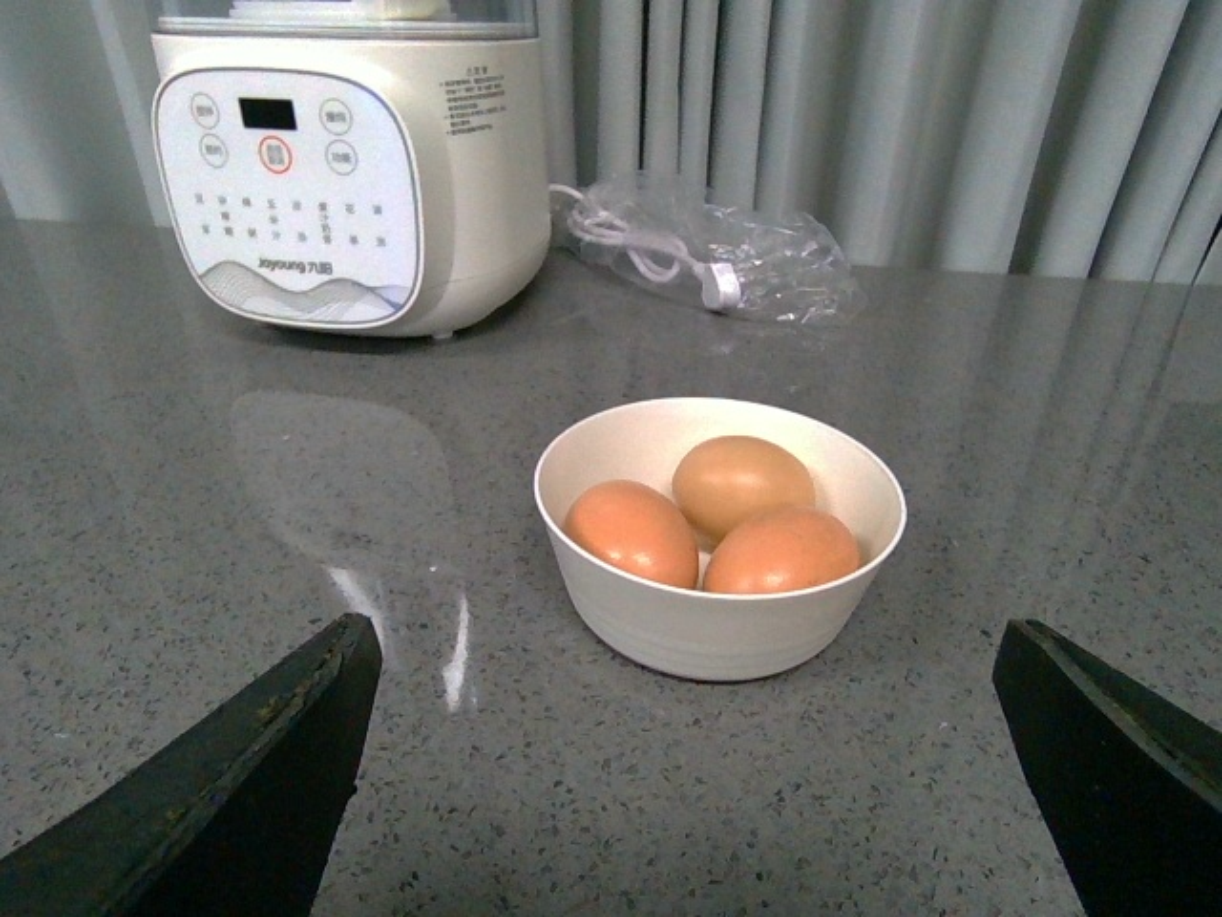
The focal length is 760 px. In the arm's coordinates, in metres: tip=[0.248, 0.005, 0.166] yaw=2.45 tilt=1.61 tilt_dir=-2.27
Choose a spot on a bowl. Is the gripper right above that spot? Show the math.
Bowl: at (680, 631)
Going straight down, the gripper lands: below the picture
Gap right in the picture ≈ 0.010 m
Gap up in the picture ≈ 0.093 m
Picture right, in the arm's axes = (cos(yaw), sin(yaw)) = (cos(2.45), sin(2.45)) = (-0.770, 0.638)
Picture up, in the arm's axes = (-sin(yaw), cos(yaw)) = (-0.638, -0.770)
Move = gap right * picture right + gap up * picture up = 0.010 * (-0.770, 0.638) + 0.093 * (-0.638, -0.770) = (-0.067, -0.065) m
New position = tip + move = (0.248, 0.005) + (-0.067, -0.065) = (0.181, -0.060) m
Length of the move = sqrt((-0.067)^2 + (-0.065)^2) = 0.093 m
Lined up (within 0.02 m)? 0.093 >= 0.02, so no
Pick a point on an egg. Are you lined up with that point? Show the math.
Egg: at (621, 520)
Going straight down, the gripper lands: below the picture
Gap right in the picture ≈ -0.007 m
Gap up in the picture ≈ 0.126 m
Picture right, in the arm's axes = (cos(yaw), sin(yaw)) = (cos(2.45), sin(2.45)) = (-0.770, 0.638)
Picture up, in the arm's axes = (-sin(yaw), cos(yaw)) = (-0.638, -0.770)
Move = gap right * picture right + gap up * picture up = -0.007 * (-0.770, 0.638) + 0.126 * (-0.638, -0.770) = (-0.075, -0.101) m
New position = tip + move = (0.248, 0.005) + (-0.075, -0.101) = (0.173, -0.096) m
Length of the move = sqrt((-0.075)^2 + (-0.101)^2) = 0.126 m
Lined up (within 0.02 m)? 0.126 >= 0.02, so no
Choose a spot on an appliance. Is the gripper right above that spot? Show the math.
Appliance: at (354, 161)
Going straight down, the gripper lands: below the picture
Gap right in the picture ≈ -0.138 m
Gap up in the picture ≈ 0.331 m
Picture right, in the arm's axes = (cos(yaw), sin(yaw)) = (cos(2.45), sin(2.45)) = (-0.770, 0.638)
Picture up, in the arm's axes = (-sin(yaw), cos(yaw)) = (-0.638, -0.770)
Move = gap right * picture right + gap up * picture up = -0.138 * (-0.770, 0.638) + 0.331 * (-0.638, -0.770) = (-0.105, -0.343) m
New position = tip + move = (0.248, 0.005) + (-0.105, -0.343) = (0.143, -0.338) m
Length of the move = sqrt((-0.105)^2 + (-0.343)^2) = 0.359 m
Lined up (within 0.02 m)? 0.359 >= 0.02, so no
